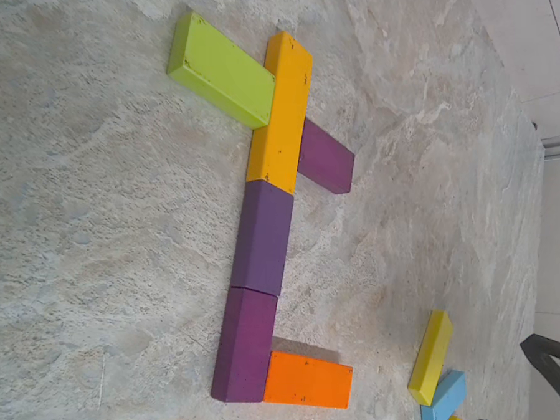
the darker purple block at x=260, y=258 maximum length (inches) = 2.3
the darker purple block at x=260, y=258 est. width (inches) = 1.2
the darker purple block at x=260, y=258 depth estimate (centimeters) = 24.0
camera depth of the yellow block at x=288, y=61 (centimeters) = 25.7
